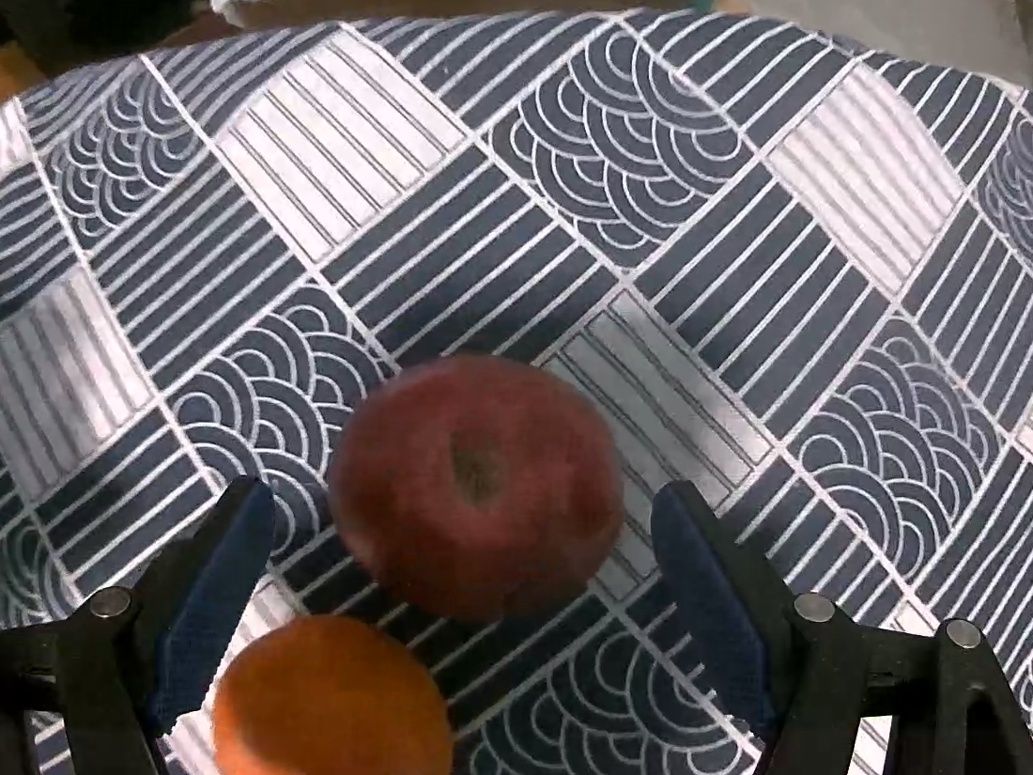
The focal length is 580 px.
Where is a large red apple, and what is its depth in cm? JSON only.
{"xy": [473, 473], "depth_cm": 11.7}
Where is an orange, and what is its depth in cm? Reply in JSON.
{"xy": [332, 728], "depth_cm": 10.1}
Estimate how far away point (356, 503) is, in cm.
12.3
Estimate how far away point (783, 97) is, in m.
0.183
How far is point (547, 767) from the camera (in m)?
0.136
